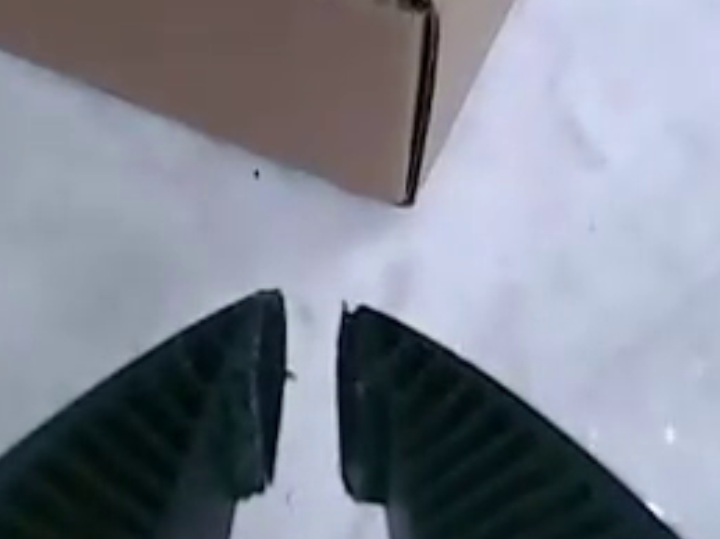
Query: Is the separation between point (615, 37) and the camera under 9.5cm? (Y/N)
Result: N
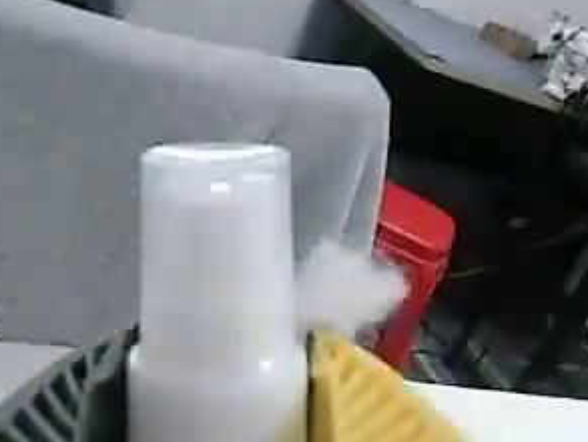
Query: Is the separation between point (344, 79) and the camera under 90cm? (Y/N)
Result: Y
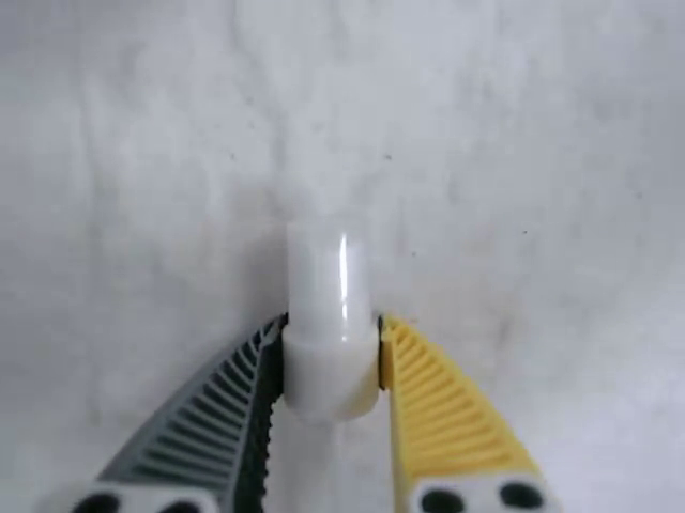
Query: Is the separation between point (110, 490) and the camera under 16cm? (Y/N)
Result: Y
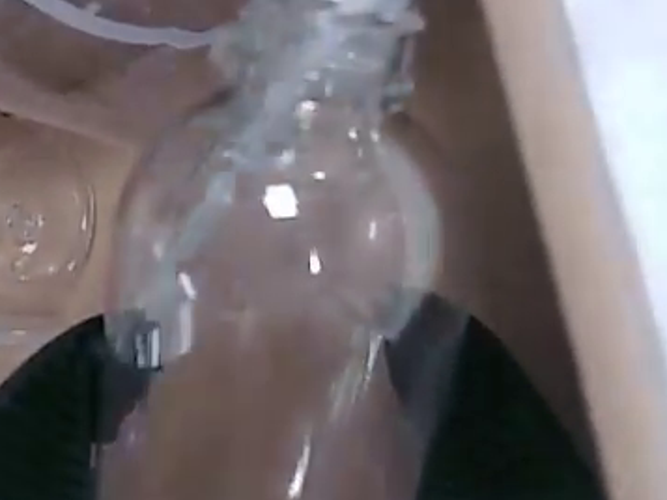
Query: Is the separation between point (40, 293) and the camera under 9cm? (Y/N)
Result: N
